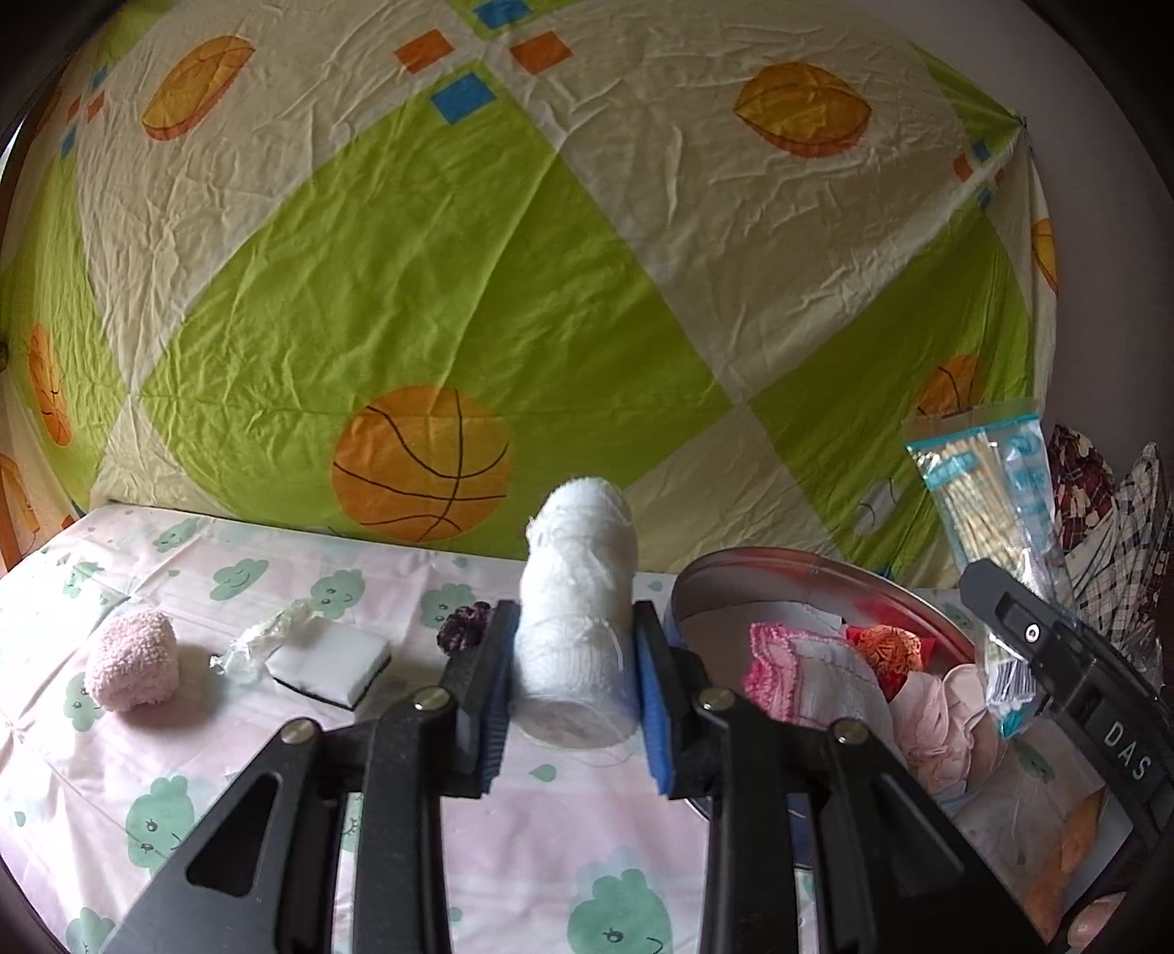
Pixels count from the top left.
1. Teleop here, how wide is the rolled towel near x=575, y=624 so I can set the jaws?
Something like 1.1 inches.
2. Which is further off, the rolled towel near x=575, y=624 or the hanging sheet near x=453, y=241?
The hanging sheet is further.
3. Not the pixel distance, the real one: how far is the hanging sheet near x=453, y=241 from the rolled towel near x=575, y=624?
Around 10.9 inches.
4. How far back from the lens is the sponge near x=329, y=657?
8.5 inches from the camera.
